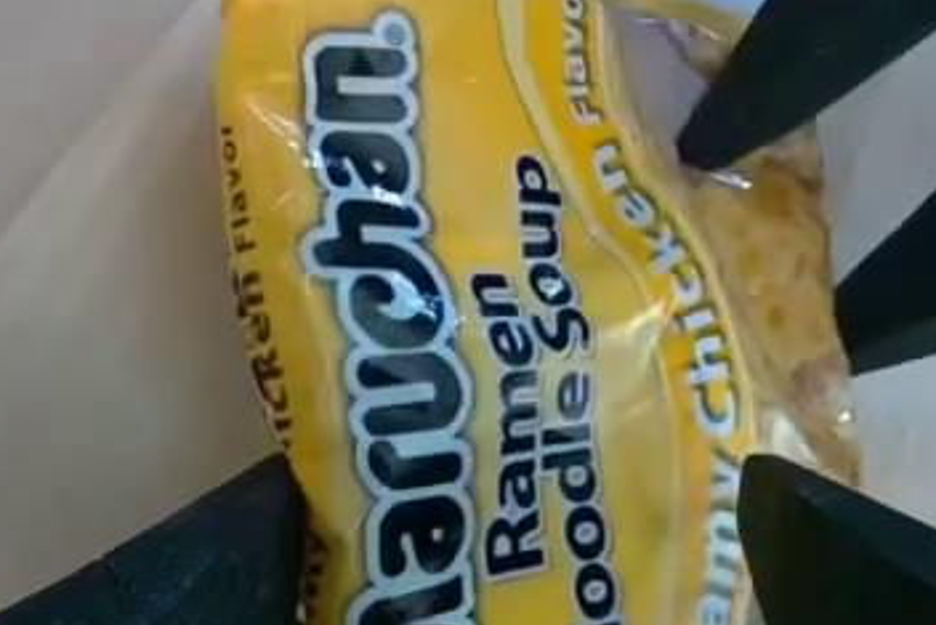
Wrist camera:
**Question:** Give the straight-line distance between the yellow packet and the tool tip.
**Answer:** 0.010 meters

